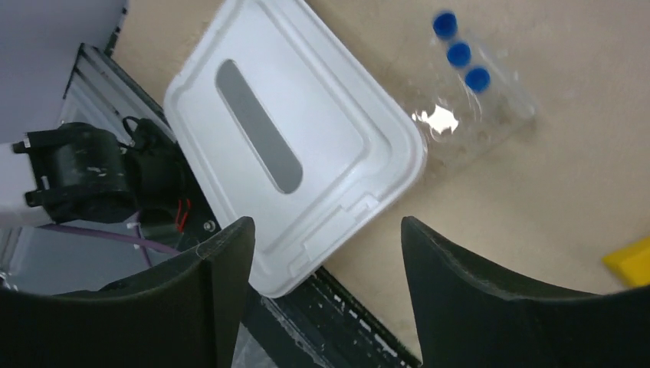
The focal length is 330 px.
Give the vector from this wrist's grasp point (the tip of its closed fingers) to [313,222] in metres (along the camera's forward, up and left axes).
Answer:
(0.138, -0.013, 0.013)

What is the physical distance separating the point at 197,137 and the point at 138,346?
14.00 inches

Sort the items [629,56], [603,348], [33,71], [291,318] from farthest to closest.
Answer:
[33,71] > [291,318] > [629,56] > [603,348]

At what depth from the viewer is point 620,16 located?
0.219 metres

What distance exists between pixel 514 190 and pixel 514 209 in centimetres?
1.5

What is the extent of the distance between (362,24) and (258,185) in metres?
0.180

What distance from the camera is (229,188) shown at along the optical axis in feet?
1.154

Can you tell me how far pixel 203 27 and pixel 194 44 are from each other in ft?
0.075

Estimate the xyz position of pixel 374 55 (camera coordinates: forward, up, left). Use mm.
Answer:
(300, 121, -39)

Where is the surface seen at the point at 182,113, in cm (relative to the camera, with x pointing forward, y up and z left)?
(40.0, 9.1, 17.9)

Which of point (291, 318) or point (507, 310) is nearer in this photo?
point (507, 310)

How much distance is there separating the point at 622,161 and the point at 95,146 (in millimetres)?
417

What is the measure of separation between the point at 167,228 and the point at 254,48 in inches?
9.55

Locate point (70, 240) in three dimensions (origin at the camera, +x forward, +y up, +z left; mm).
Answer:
(556, -86, 440)

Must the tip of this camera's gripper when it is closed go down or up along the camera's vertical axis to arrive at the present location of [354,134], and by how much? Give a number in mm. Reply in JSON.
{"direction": "up", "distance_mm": 60}

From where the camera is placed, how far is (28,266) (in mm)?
636

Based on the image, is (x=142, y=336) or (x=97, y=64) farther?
(x=97, y=64)

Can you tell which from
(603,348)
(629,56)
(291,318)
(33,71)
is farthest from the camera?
(33,71)

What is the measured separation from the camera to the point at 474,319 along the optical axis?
0.247 ft

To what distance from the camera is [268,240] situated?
1.036ft

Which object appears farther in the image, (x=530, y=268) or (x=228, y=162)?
(x=228, y=162)

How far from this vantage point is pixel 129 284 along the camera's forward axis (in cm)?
7.7

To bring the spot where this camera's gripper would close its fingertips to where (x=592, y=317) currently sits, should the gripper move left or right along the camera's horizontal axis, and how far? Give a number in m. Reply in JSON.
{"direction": "right", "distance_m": 0.038}

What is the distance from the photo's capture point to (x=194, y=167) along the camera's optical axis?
37.1 cm

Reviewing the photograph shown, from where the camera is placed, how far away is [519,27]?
24.6 cm

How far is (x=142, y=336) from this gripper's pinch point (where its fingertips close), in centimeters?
9.5

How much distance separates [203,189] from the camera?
14.23 inches
